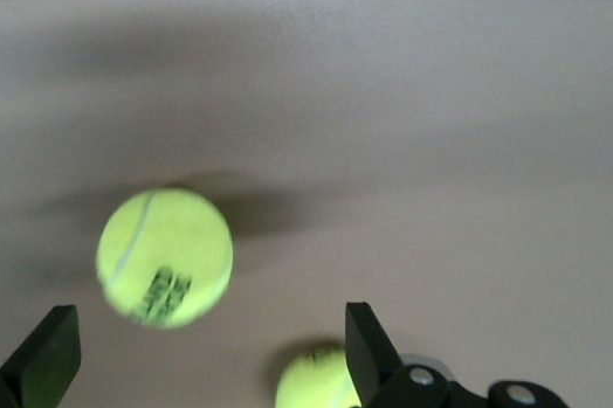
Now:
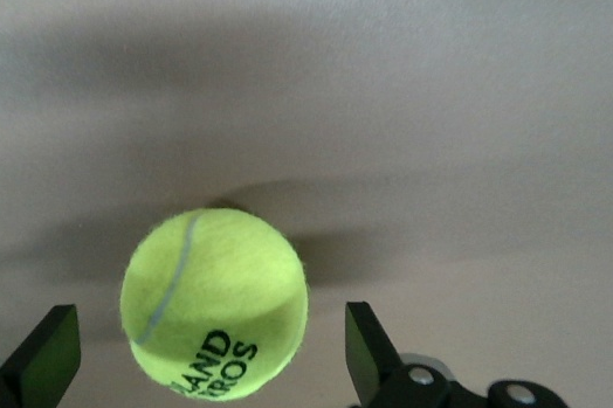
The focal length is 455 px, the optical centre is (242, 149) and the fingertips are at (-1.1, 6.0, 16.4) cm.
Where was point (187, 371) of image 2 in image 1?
[141, 303]
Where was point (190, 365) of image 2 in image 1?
[142, 298]
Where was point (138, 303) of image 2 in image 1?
[109, 254]
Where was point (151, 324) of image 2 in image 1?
[117, 270]
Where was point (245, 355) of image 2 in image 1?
[181, 291]
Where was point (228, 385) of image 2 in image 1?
[170, 313]
